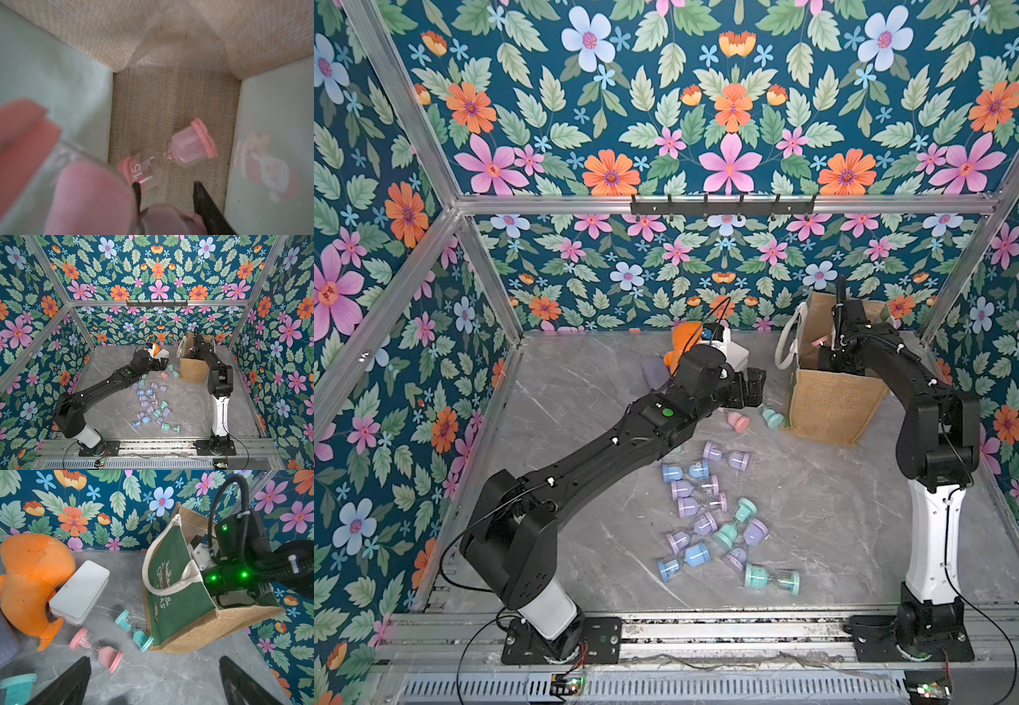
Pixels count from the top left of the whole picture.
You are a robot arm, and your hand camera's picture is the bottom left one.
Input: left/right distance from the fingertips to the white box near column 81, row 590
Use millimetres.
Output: The lateral shift required before the jaws line up with the white box near column 81, row 590 is 169 mm left.
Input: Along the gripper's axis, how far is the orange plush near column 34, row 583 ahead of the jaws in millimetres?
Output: Ignoring sideways offset, the orange plush near column 34, row 583 is ahead of the fingertips along the gripper's axis by 165 mm.
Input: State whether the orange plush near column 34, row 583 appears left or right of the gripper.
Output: To line up with the orange plush near column 34, row 583, the gripper must shift left.
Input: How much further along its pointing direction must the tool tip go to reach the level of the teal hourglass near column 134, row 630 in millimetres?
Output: The axial distance from the jaws to the teal hourglass near column 134, row 630 is 190 mm.
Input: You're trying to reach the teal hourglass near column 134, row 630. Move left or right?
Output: Compared with the jaws, the teal hourglass near column 134, row 630 is off to the left.
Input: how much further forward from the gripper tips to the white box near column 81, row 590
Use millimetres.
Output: Ignoring sideways offset, the white box near column 81, row 590 is ahead of the fingertips along the gripper's axis by 199 mm.
